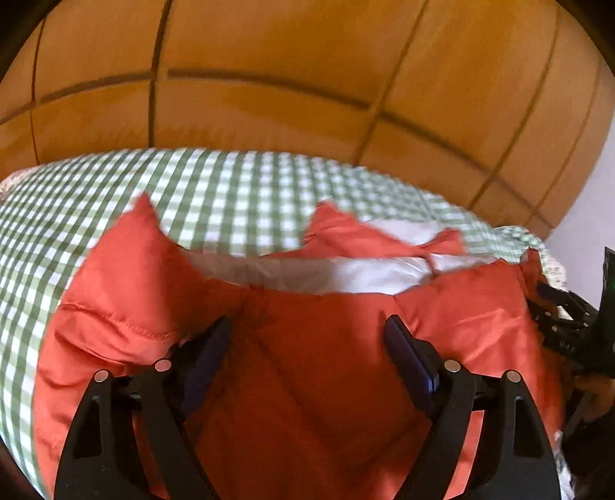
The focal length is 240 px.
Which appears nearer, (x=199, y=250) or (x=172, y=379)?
(x=172, y=379)

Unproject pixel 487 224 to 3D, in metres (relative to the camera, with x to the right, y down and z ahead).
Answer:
(0.476, -0.087, 0.488)

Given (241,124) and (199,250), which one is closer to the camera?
(199,250)

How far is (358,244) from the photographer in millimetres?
229

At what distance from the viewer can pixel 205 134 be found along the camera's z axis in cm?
32.6

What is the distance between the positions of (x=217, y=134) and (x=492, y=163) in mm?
599

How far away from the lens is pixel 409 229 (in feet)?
0.964

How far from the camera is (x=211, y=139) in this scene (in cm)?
33.5

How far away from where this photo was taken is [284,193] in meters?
0.311

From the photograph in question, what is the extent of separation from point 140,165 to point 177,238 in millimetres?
183

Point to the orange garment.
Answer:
[308, 365]

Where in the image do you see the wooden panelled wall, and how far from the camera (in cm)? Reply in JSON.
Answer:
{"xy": [308, 77], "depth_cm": 27.8}

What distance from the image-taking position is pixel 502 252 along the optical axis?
0.454 meters

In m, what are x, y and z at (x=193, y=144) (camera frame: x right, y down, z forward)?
(-0.193, -0.191, 0.336)

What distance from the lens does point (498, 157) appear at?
393 millimetres

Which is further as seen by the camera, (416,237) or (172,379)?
(416,237)

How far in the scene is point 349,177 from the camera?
377 mm

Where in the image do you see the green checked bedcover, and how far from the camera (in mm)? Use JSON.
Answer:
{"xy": [231, 192], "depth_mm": 285}

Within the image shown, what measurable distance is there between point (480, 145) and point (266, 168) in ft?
1.505

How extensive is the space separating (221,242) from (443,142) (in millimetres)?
440
